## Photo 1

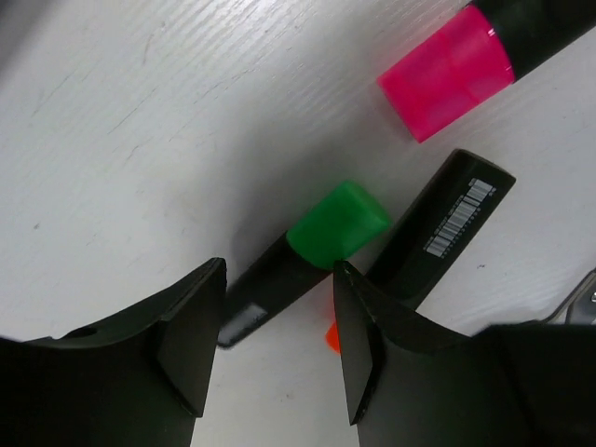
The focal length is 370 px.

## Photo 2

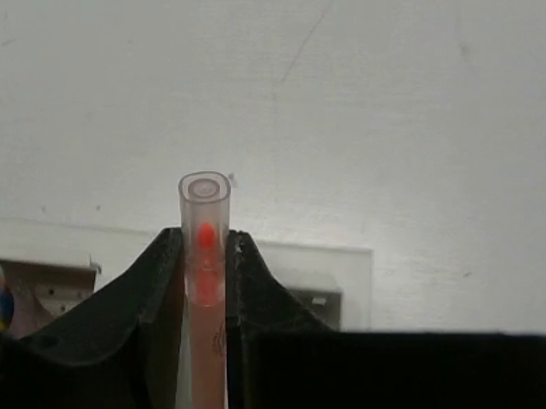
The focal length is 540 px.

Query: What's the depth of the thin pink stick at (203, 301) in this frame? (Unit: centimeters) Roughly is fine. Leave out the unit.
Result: 14
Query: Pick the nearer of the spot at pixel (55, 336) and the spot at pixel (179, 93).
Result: spot at pixel (55, 336)
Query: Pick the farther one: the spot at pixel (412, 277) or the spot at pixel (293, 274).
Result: spot at pixel (412, 277)
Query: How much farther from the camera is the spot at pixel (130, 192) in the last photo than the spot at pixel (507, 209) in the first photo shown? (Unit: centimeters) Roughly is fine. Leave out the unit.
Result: 20
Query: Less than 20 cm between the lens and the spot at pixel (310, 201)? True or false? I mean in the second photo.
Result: False
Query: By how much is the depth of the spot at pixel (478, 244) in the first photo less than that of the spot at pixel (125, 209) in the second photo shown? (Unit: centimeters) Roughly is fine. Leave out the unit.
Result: 19
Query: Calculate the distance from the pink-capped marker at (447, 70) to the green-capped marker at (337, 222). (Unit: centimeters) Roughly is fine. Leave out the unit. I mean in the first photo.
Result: 6
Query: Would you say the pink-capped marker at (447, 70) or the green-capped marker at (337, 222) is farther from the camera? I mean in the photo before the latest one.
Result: green-capped marker
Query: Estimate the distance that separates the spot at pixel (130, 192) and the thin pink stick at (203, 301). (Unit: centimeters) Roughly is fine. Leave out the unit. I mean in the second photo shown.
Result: 22
